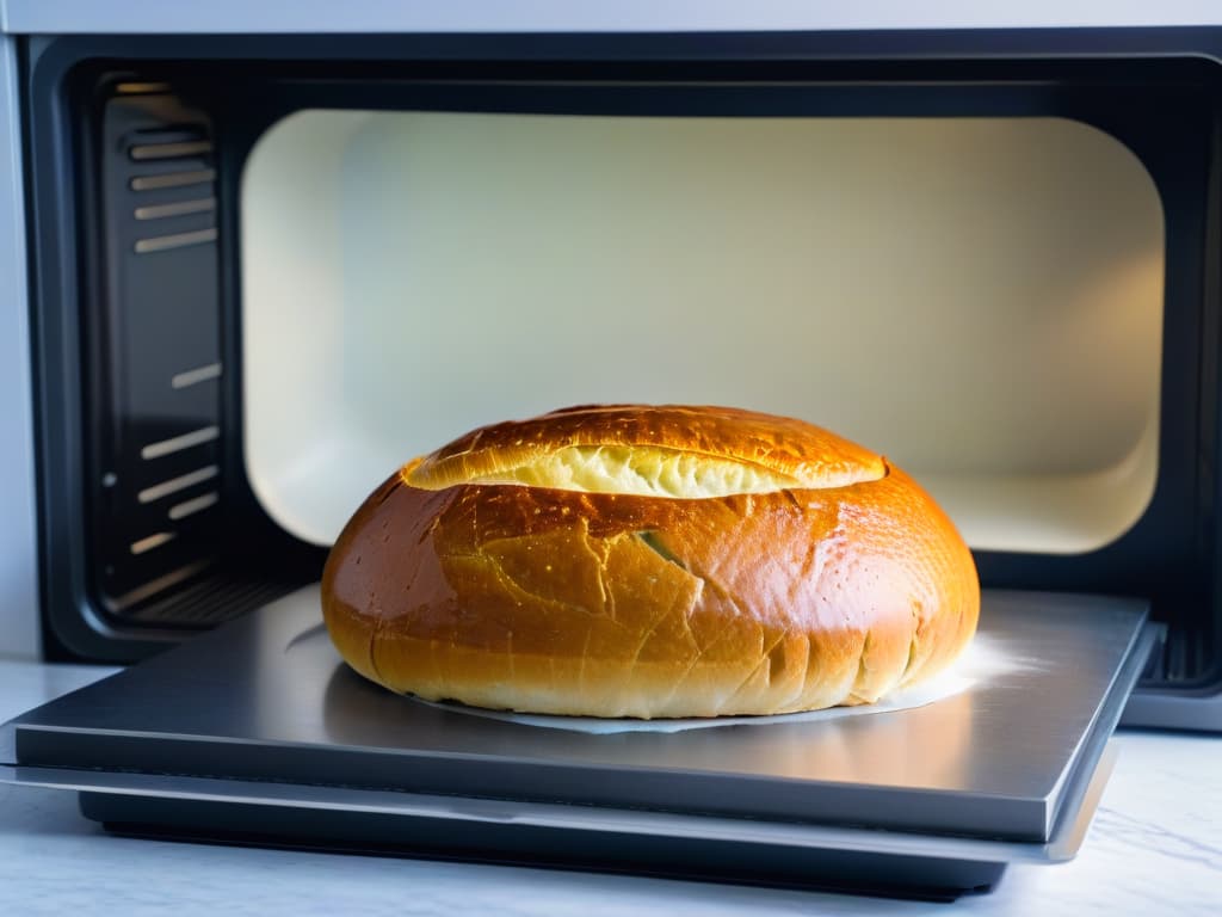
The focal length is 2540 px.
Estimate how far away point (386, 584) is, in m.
0.998
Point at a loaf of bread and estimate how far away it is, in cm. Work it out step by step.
Location: (650, 571)
Edges: (322, 576), (973, 571)
Span in pixels = sqrt((973 - 322)**2 + (576 - 571)**2) = 651 px
Real span ~ 25.0 cm
Distance = focal length * real span / span in pixels = 2540 * 25.0 / 651 = 97.5 cm
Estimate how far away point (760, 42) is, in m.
1.080
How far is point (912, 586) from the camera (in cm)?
98.8
